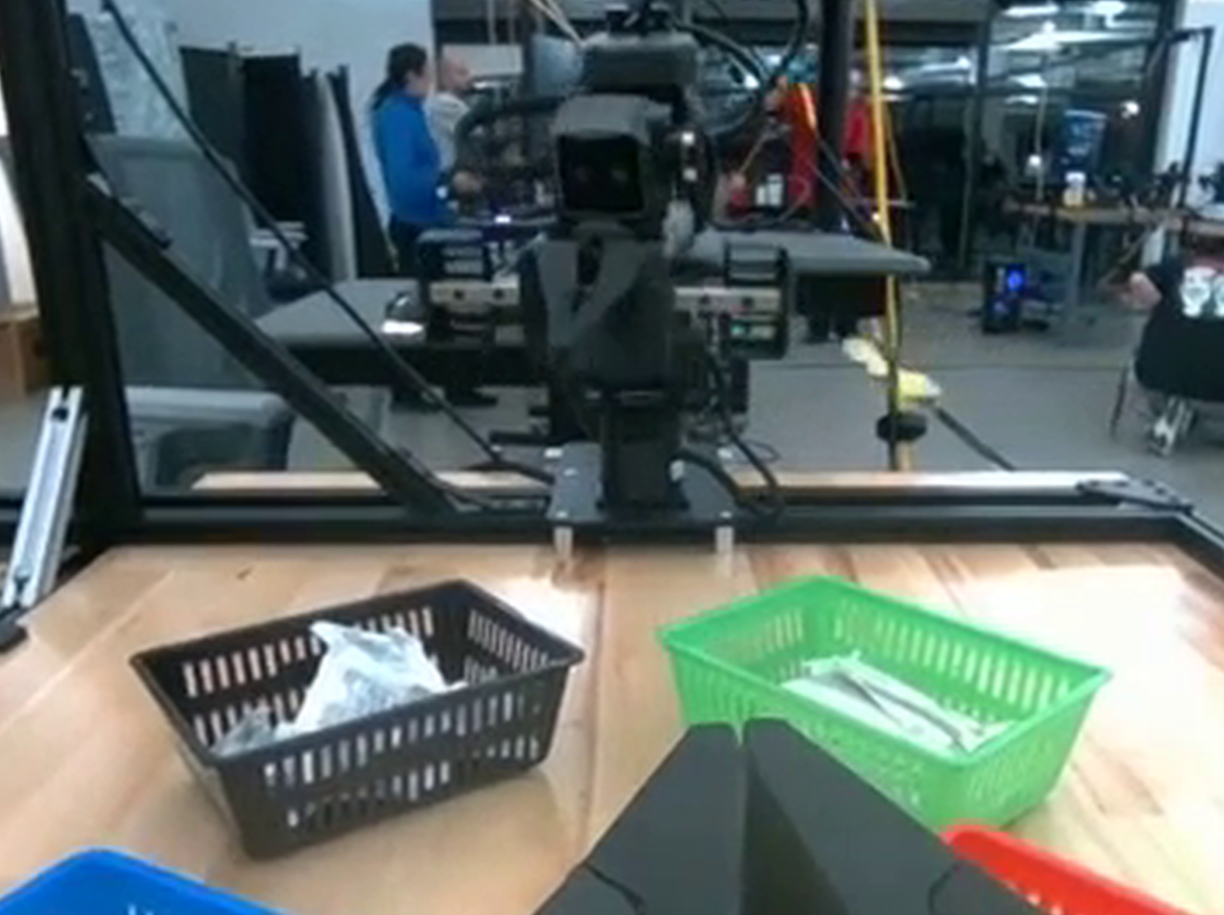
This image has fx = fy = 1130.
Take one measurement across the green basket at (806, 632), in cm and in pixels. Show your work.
True size ≈ 16.8 cm
Edges: (669, 628), (1062, 764)
Apparent size = √((1062 − 669)² + (764 − 628)²) = 416 px
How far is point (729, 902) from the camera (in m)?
0.068
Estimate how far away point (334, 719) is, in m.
0.448
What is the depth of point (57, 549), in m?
0.676
